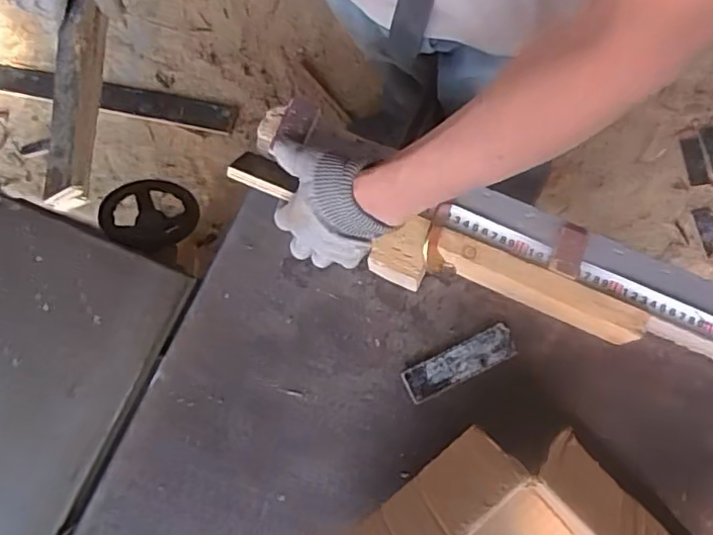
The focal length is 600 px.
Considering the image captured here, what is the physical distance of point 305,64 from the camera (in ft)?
4.892

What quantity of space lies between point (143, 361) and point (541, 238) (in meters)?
0.425

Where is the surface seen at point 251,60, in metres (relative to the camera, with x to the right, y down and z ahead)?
(-0.249, -0.507, 1.509)

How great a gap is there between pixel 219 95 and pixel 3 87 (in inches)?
20.31

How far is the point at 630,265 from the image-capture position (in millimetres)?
573

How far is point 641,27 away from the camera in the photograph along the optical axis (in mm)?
287

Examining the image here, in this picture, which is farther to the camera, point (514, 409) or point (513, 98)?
point (514, 409)

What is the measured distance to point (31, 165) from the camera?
151.7cm

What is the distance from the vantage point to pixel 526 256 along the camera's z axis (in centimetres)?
58.1

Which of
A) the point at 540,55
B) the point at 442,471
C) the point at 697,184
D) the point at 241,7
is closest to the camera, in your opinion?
the point at 540,55

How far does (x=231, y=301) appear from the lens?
25.57 inches

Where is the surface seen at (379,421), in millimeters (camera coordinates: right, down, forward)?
(26, 155, 612)

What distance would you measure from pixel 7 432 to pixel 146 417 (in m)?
0.136

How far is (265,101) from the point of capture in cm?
148.8

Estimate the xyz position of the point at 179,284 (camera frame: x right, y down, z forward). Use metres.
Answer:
(-0.184, 0.018, 0.666)

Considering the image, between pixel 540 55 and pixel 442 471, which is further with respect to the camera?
pixel 442 471

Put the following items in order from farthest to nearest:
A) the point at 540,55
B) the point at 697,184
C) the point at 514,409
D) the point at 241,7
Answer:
1. the point at 241,7
2. the point at 697,184
3. the point at 514,409
4. the point at 540,55

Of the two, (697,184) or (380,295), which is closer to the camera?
(380,295)

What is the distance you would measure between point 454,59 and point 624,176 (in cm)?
89.4

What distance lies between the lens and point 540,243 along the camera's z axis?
0.579m

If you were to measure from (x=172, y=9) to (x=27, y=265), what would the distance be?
1.096 metres

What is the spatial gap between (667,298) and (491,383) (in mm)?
194

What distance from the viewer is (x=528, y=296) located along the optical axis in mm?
591
